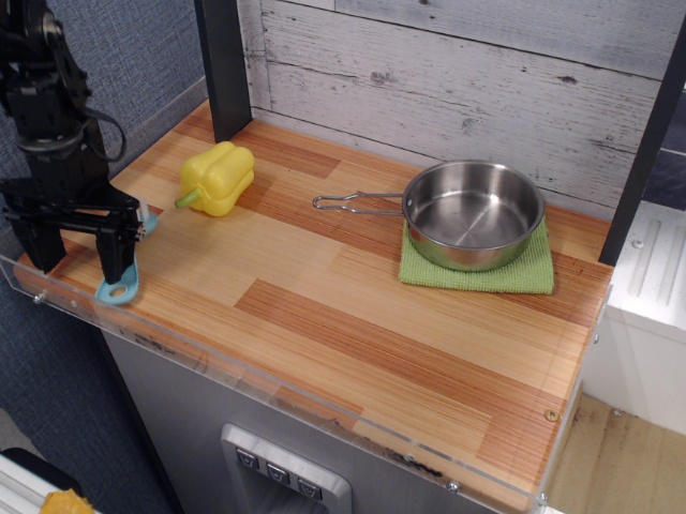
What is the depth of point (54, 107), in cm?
38.6
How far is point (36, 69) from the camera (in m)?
0.399
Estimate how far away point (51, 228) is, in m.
0.471
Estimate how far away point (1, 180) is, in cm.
44.5
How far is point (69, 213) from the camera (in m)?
0.448
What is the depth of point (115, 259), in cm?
44.4
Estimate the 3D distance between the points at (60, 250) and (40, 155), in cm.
11.0
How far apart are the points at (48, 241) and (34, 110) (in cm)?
11.6
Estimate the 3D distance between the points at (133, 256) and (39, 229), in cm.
6.6
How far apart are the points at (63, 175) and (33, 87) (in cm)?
5.7
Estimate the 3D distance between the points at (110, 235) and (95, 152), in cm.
5.8
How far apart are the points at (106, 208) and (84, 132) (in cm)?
5.1
